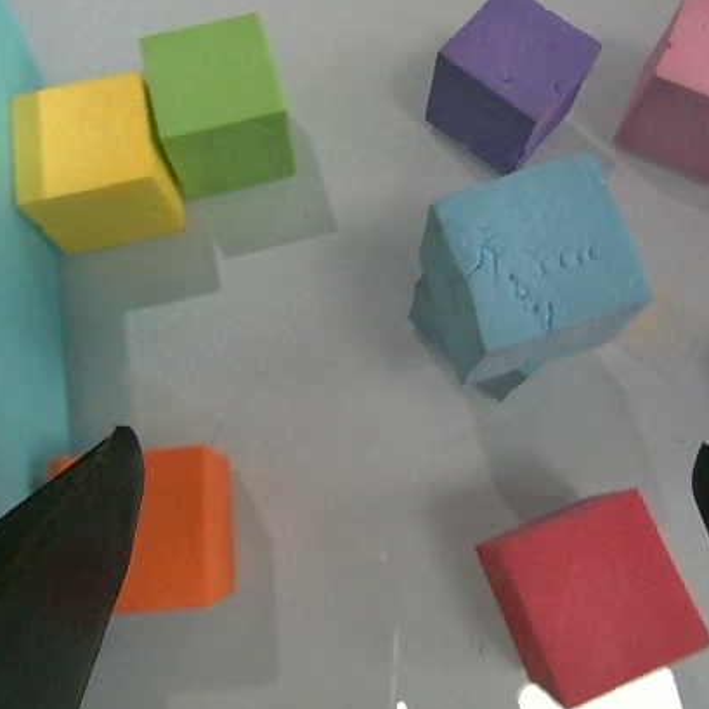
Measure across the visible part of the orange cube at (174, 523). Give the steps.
True size ~ 5.7 cm
Edges: (174, 449), (174, 609)
Apparent size = 609 - 449 = 160 px
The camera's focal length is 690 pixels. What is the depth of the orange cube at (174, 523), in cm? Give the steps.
Distance from the camera = focal length * true size / apparent size = 690 * 5.7 / 160 = 24.6 cm
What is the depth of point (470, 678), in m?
0.295
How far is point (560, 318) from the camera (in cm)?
23.1
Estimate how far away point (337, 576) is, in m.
0.309
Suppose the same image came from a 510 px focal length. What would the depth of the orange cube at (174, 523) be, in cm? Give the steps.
Distance from the camera = focal length * true size / apparent size = 510 * 5.7 / 160 = 18.2 cm
